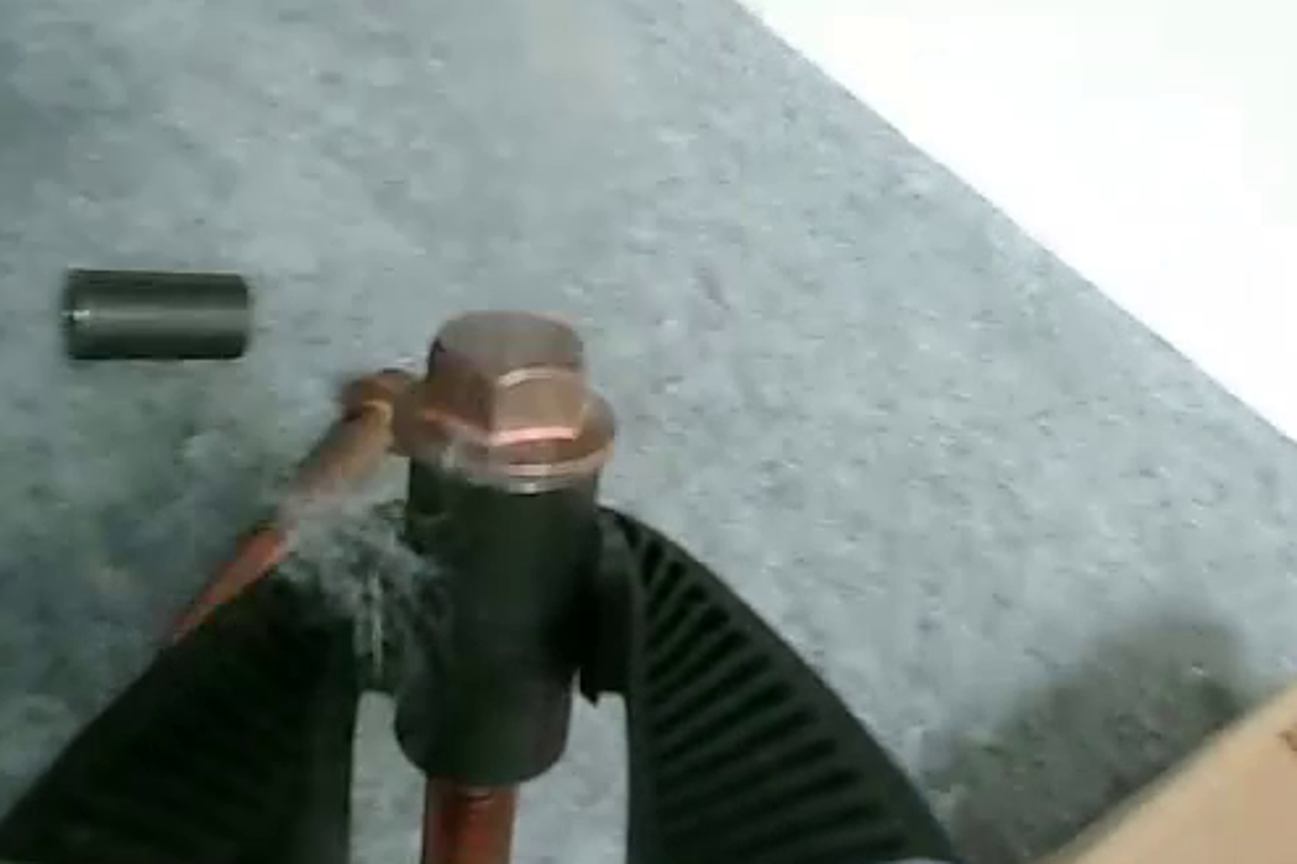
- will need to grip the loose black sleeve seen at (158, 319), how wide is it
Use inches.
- 0.7 in.
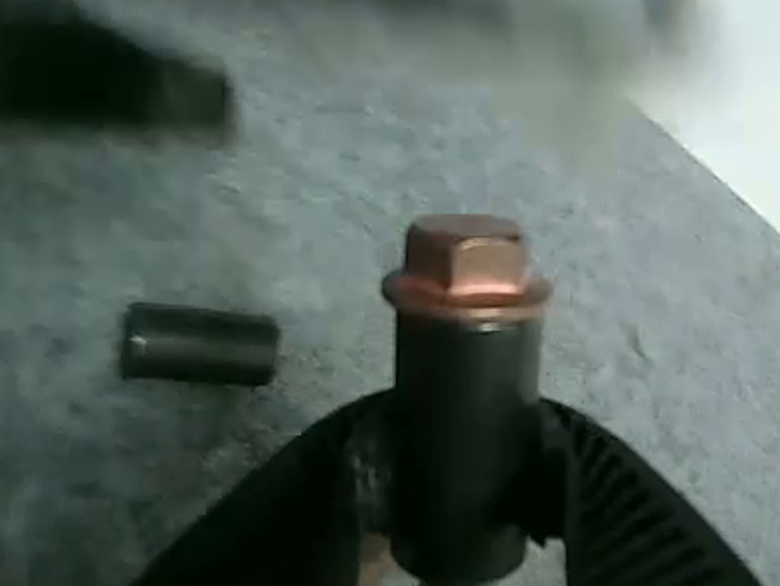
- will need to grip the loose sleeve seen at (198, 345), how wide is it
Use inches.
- 0.7 in.
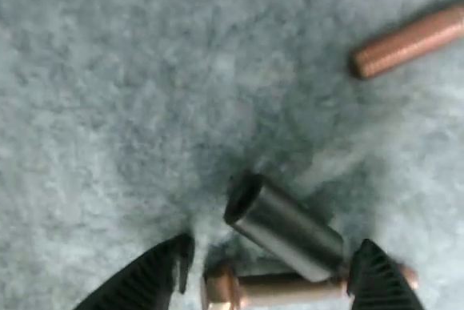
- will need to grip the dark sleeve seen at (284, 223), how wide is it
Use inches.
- 0.6 in.
